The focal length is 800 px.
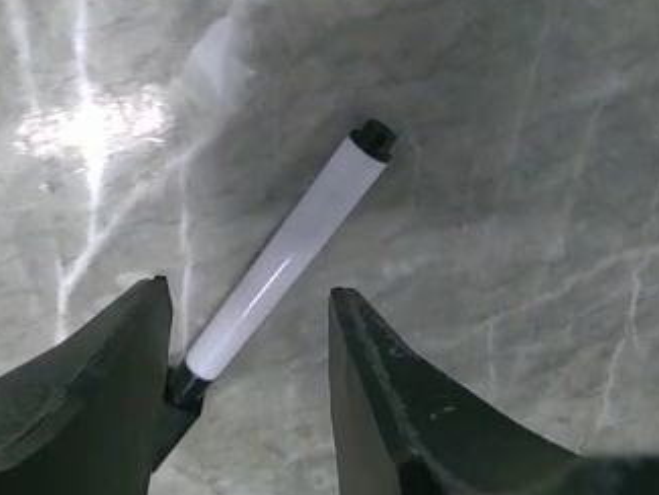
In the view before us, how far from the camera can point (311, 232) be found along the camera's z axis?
17.4 centimetres

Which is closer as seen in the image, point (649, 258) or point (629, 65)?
point (629, 65)

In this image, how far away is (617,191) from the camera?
0.173 meters

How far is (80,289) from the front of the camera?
183mm

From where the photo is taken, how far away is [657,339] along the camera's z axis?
192 mm

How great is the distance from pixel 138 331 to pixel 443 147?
79 millimetres

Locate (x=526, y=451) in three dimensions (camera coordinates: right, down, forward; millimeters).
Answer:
(18, 19, 77)

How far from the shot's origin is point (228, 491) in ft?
0.710

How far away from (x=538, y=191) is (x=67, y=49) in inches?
4.03

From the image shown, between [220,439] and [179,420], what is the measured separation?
0.015m

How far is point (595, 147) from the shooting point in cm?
16.7

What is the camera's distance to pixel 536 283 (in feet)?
0.603

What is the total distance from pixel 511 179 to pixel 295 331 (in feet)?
0.201

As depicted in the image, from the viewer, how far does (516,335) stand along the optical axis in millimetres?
191

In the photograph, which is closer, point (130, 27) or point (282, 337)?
point (130, 27)

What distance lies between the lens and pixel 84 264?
0.591ft

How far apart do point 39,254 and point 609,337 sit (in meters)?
0.134

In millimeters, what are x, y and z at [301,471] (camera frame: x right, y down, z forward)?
(-8, 59, 213)

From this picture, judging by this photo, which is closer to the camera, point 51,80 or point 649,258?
point 51,80

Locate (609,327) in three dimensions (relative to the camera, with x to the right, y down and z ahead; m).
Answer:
(0.065, 0.018, 0.191)

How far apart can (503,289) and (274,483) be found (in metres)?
0.082
